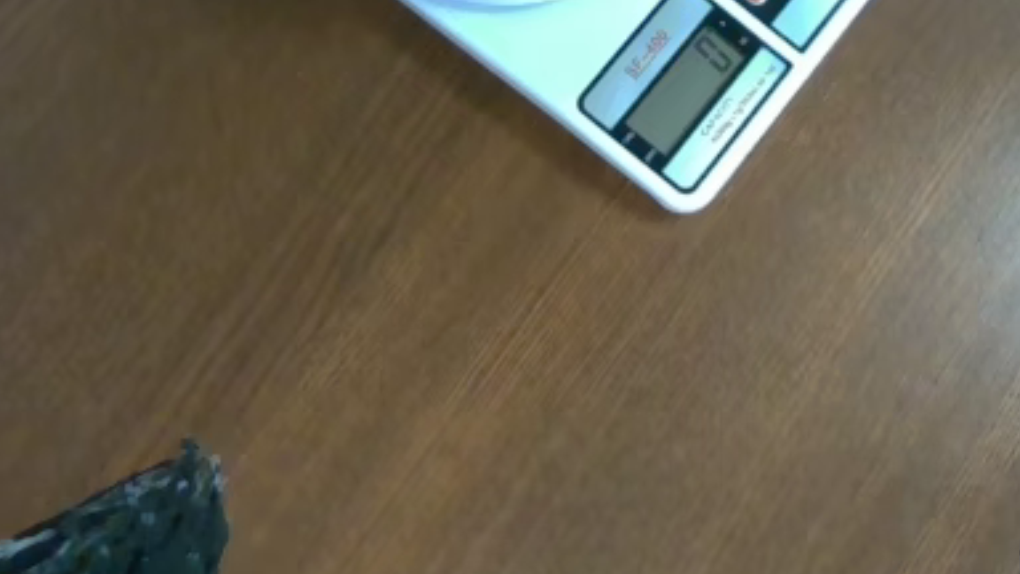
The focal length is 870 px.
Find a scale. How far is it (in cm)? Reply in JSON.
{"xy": [657, 25], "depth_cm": 33.3}
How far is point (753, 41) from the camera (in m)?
0.337
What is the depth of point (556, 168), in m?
0.343
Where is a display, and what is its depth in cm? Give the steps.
Location: (699, 75)
Endpoints: (646, 138), (727, 40)
Span in the image = √((727 - 646)² + (138 - 40)²) = 127 px
Real span ≈ 5.1 cm
Distance from the camera = focal length × real span / span in the image = 870 × 5.1 / 127 = 34.9 cm
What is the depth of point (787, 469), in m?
0.320
